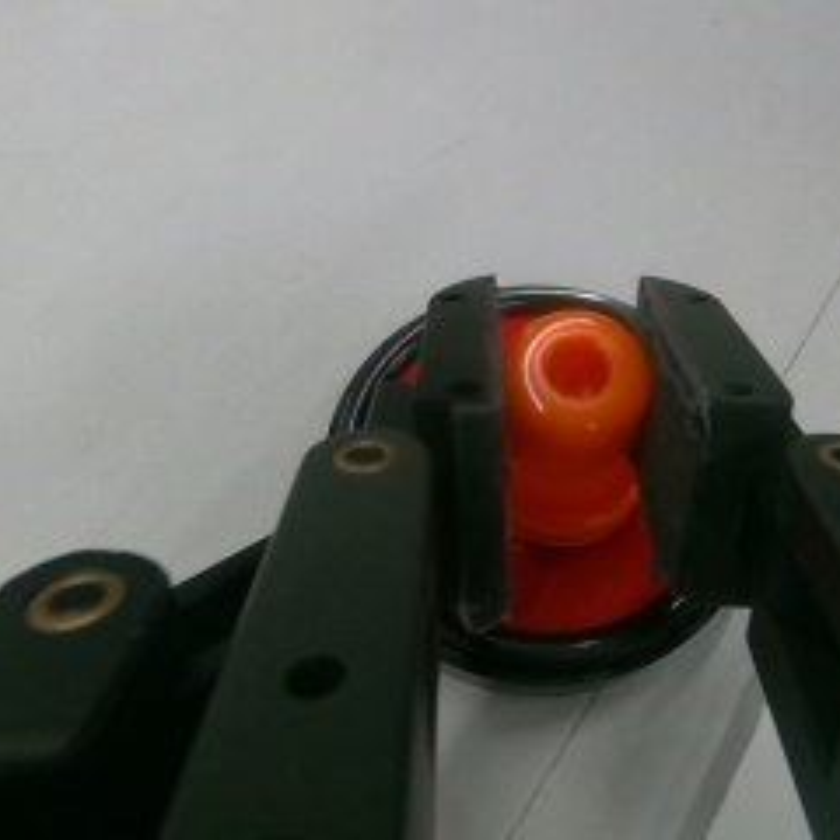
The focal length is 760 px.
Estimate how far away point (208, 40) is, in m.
0.186
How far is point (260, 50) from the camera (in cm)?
18.4
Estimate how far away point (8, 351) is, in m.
0.140
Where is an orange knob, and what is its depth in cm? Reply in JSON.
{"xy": [579, 386], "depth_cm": 10.3}
